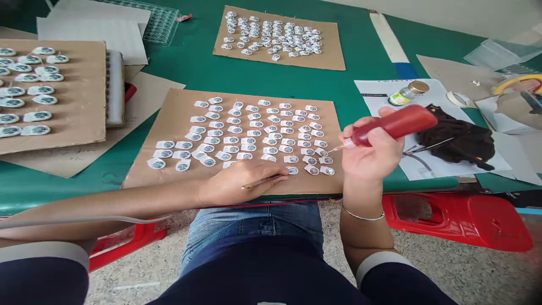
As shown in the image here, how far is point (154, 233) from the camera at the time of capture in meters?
0.733

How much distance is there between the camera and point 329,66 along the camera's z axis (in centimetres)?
42.6

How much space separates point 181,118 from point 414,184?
1.873 ft

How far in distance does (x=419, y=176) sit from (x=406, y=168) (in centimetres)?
3.2

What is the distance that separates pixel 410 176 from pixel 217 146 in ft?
1.444

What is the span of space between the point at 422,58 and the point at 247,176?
849 millimetres

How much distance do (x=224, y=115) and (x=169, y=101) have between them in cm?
12.8

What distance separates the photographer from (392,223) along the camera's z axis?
2.888ft

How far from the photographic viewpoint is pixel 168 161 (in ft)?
0.795

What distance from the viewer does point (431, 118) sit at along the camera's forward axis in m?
0.130

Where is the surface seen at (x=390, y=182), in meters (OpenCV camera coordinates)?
(0.269, 0.101, 0.310)

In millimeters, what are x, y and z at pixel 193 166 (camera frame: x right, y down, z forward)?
(-153, 40, 244)

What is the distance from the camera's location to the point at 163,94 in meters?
0.301

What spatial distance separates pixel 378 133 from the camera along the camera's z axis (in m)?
0.144

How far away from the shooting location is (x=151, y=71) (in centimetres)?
33.0

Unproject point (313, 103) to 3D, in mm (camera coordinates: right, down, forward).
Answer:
(100, -170, 355)

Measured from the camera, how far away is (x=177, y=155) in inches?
9.70
